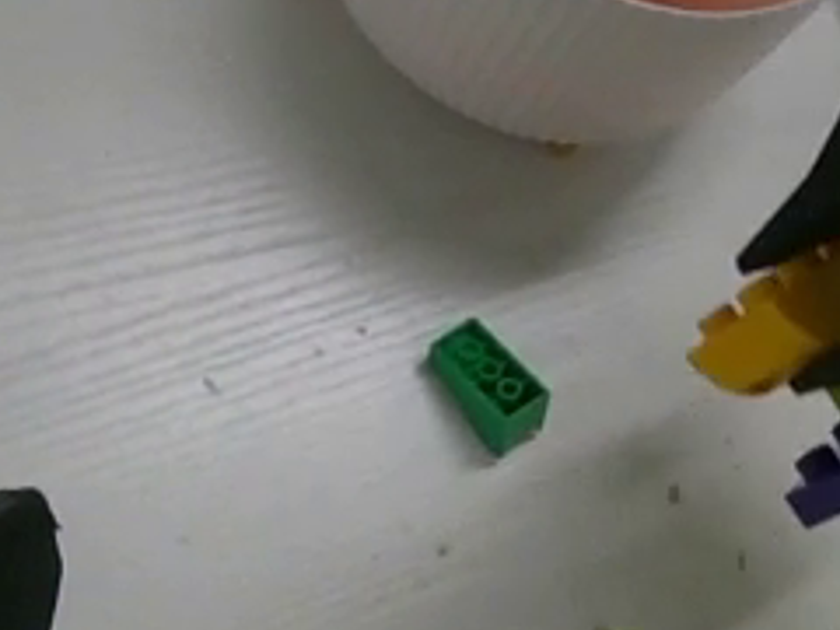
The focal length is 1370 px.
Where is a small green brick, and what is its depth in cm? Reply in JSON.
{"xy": [470, 362], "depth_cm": 36.7}
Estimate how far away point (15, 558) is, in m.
0.14
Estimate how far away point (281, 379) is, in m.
0.36
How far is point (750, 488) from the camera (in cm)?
39.6
